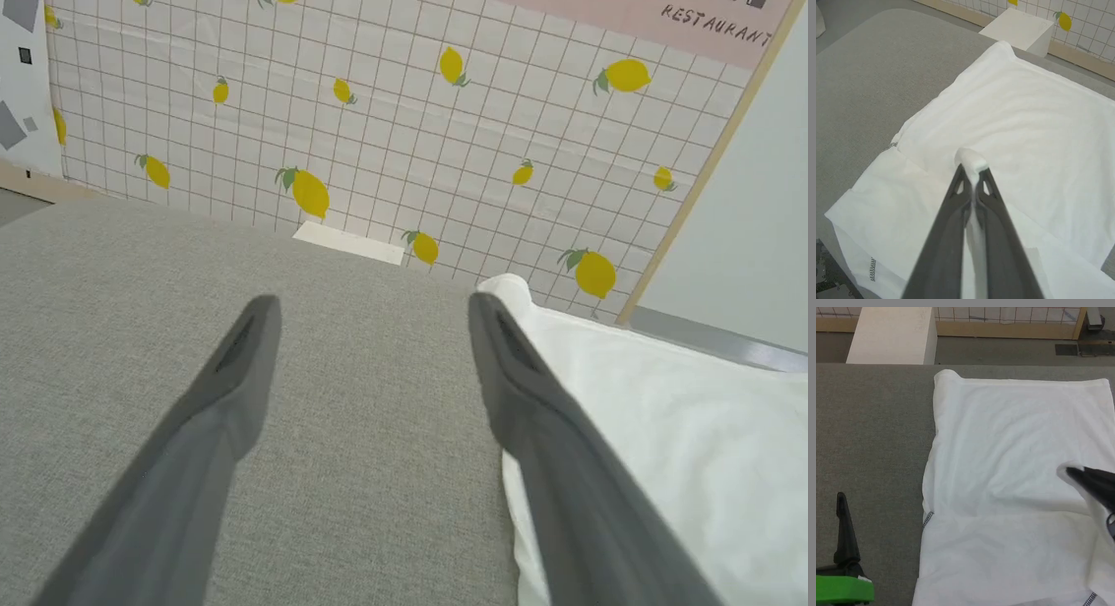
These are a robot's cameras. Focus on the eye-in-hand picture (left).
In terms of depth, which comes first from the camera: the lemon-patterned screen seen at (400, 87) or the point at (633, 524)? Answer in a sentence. Between the point at (633, 524) and the lemon-patterned screen seen at (400, 87), the nearer to the camera turns out to be the point at (633, 524).
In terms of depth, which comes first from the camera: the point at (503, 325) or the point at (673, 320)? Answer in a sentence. Between the point at (673, 320) and the point at (503, 325), the nearer to the camera turns out to be the point at (503, 325).
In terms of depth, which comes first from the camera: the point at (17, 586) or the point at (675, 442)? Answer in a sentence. Between the point at (675, 442) and the point at (17, 586), the nearer to the camera turns out to be the point at (17, 586).
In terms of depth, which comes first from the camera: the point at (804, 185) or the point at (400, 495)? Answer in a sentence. Between the point at (400, 495) and the point at (804, 185), the nearer to the camera turns out to be the point at (400, 495).
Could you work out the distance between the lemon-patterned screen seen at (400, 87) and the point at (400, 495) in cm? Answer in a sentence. The point at (400, 495) lies at a distance from the lemon-patterned screen seen at (400, 87) of about 76.4 cm.
